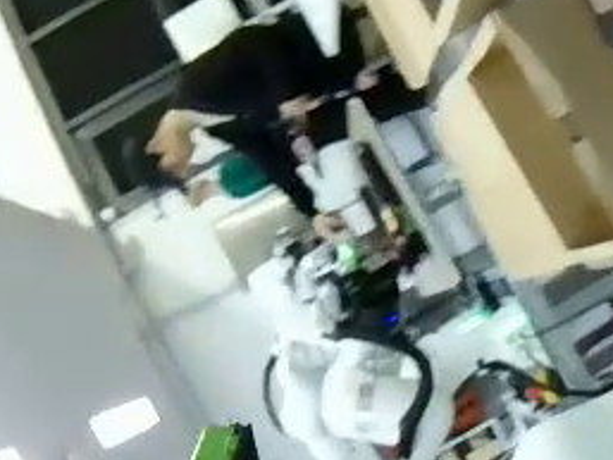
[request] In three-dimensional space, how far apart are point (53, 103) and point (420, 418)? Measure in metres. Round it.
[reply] ~5.6 m
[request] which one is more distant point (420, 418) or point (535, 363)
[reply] point (535, 363)
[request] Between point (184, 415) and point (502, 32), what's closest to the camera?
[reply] point (502, 32)
